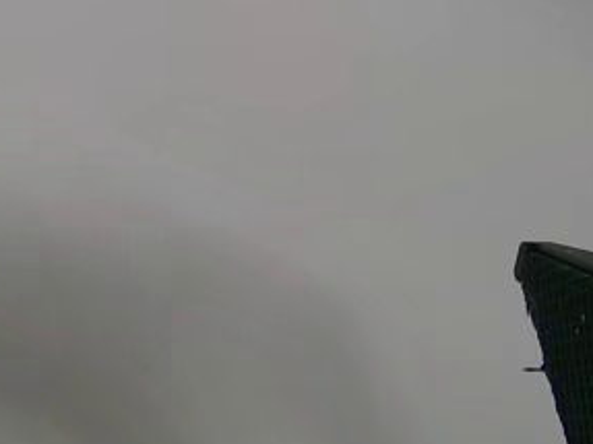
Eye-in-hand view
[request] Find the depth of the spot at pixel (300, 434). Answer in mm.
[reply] The spot at pixel (300, 434) sits about 139 mm away.
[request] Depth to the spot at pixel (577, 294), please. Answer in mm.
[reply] About 93 mm from the camera.
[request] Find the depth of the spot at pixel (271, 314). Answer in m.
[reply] Close to 0.151 m.
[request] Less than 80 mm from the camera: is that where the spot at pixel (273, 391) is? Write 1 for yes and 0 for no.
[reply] 0
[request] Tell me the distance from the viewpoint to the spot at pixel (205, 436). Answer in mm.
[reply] About 134 mm from the camera.
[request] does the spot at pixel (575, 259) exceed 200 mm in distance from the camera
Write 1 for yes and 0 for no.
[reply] 0
